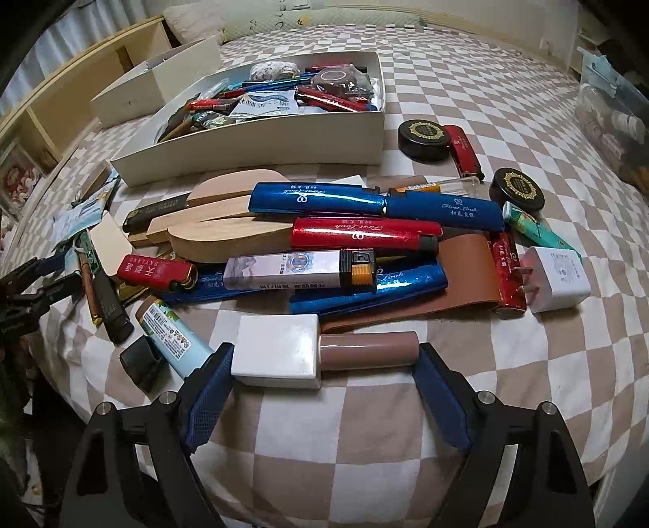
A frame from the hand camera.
Query: If the brown cylinder @ (390, 349) and the white medicine packet @ (267, 103) swapped places, would the brown cylinder @ (390, 349) end up farther left in the picture?
Result: yes
Query: If the brown cylinder @ (390, 349) were picked up and set down right beside the white medicine packet @ (267, 103), would it have moved mostly toward the camera or away from the camera?
Result: away from the camera
Query: If the white medicine packet @ (267, 103) and the brown cylinder @ (390, 349) swapped places, would the white medicine packet @ (267, 103) end up farther left in the picture?
Result: no
